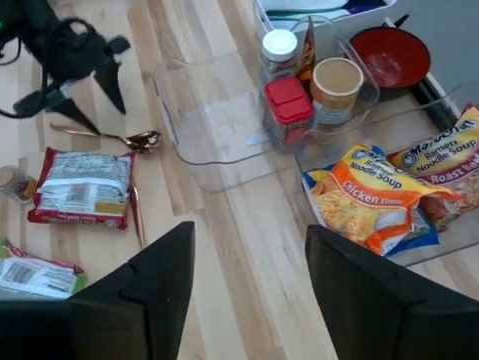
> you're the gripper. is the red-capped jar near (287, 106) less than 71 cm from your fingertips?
yes
